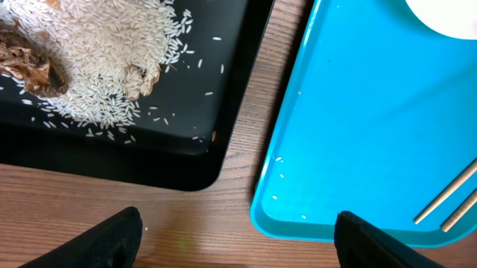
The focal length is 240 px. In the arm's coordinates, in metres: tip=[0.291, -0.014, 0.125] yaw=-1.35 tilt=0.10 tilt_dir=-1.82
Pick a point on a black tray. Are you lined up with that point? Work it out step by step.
Black tray: pixel (173, 162)
Going straight down, the gripper lands at: (226, 112)
Offset right in the image ≈ -0.051 m
Offset up in the image ≈ -0.056 m
Image right, in the arm's axes = (cos(yaw), sin(yaw)) = (cos(-1.35), sin(-1.35)) = (0.219, -0.976)
Image up, in the arm's axes = (-sin(yaw), cos(yaw)) = (0.976, 0.219)
Move = offset right × image right + offset up × image up = -0.051 × (0.219, -0.976) + (-0.056) × (0.976, 0.219) = (-0.066, 0.038) m
Target = tip + move = (0.291, -0.014) + (-0.066, 0.038) = (0.225, 0.024) m
Length of the move = √((-0.066)² + 0.038²) = 0.076 m
Lined up (within 0.02 m)? 0.076 ≥ 0.02, so no
